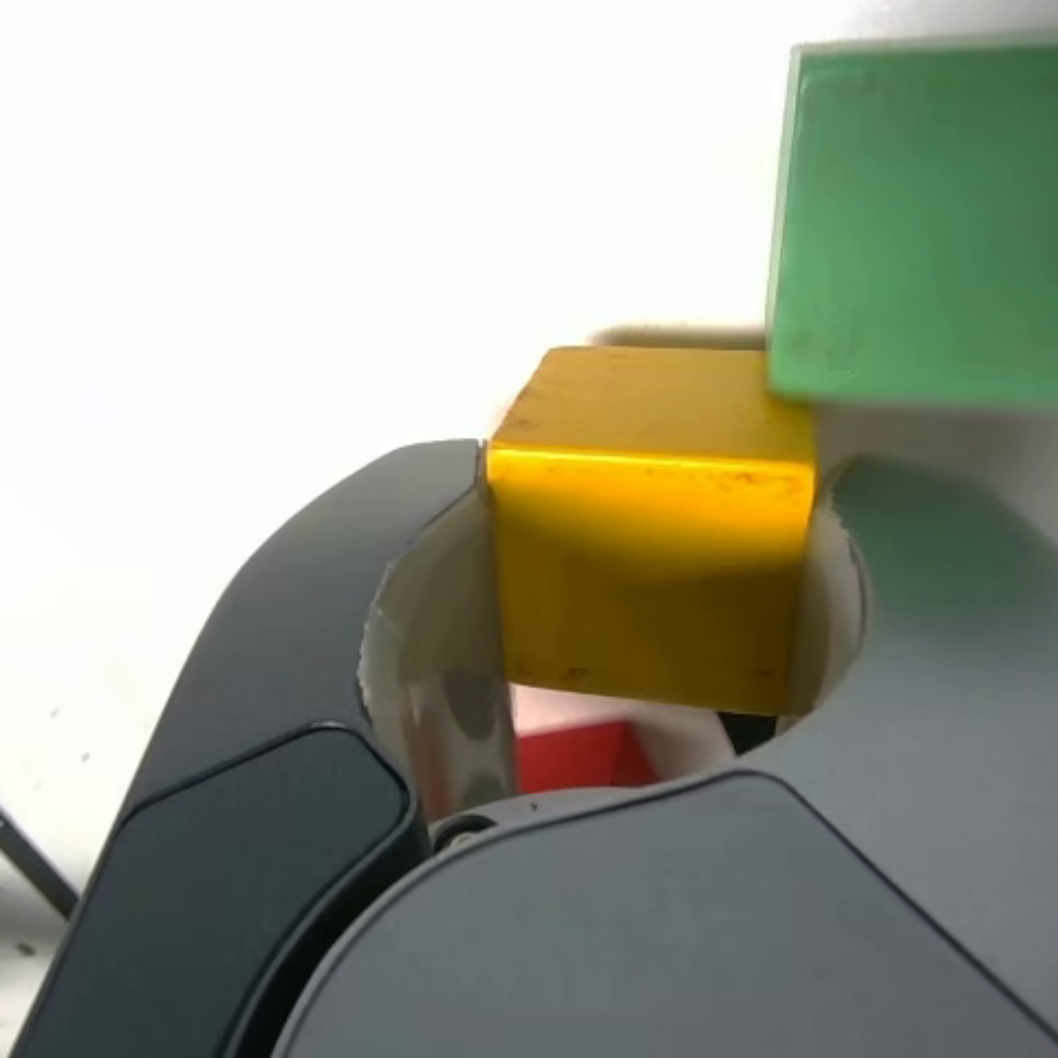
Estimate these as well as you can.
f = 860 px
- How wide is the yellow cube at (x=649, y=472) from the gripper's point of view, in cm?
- About 3.8 cm.
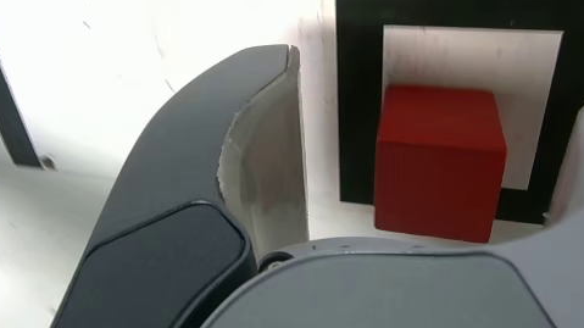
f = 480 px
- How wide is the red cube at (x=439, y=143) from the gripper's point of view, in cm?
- About 3.9 cm.
